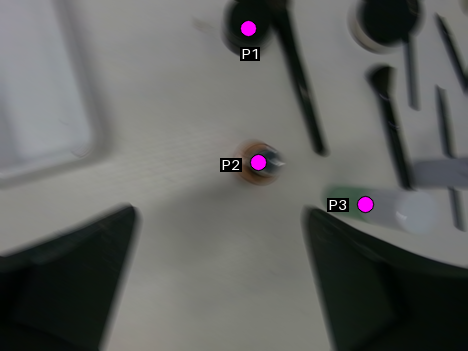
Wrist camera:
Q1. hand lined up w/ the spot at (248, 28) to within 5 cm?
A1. yep

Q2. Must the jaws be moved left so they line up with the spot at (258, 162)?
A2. nope

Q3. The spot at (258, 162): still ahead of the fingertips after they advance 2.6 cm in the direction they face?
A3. yep

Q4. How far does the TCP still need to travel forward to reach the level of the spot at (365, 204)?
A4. about 4.7 cm

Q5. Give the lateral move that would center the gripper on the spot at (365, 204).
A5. 11.2 cm right

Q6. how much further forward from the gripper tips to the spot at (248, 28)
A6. about 19.2 cm

